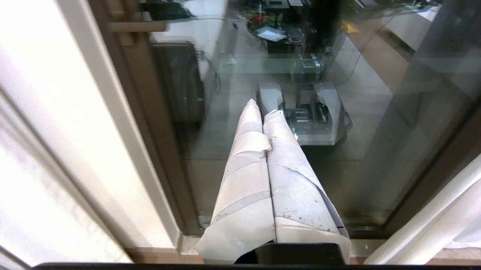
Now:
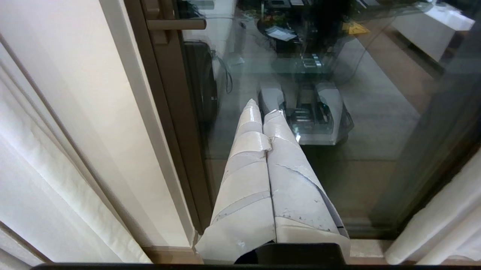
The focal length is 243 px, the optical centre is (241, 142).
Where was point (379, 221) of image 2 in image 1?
[373, 222]
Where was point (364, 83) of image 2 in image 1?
[356, 83]
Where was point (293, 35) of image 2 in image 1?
[283, 35]
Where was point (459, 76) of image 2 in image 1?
[450, 77]
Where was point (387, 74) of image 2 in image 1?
[378, 75]
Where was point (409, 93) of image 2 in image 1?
[401, 93]
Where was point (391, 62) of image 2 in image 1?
[382, 63]
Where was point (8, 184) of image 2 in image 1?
out of view
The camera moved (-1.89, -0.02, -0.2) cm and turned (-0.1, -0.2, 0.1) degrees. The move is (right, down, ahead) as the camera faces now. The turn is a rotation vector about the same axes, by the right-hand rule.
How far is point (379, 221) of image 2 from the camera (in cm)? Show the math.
In image 1: (373, 222)
Lens distortion: small
With the camera's turn undone = (373, 222) rotated by (0.1, 0.2, -0.1) degrees = (374, 221)
Disparity in x = 374 − 379 = -5 px, too small to triangulate
Estimated depth ≈ 115.5 cm
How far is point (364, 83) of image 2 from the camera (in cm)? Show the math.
In image 1: (356, 83)
Lens distortion: small
With the camera's turn undone = (356, 83) rotated by (0.1, 0.2, -0.1) degrees = (357, 82)
Disparity in x = 357 − 364 = -7 px, too small to triangulate
Estimated depth ≈ 59.3 cm
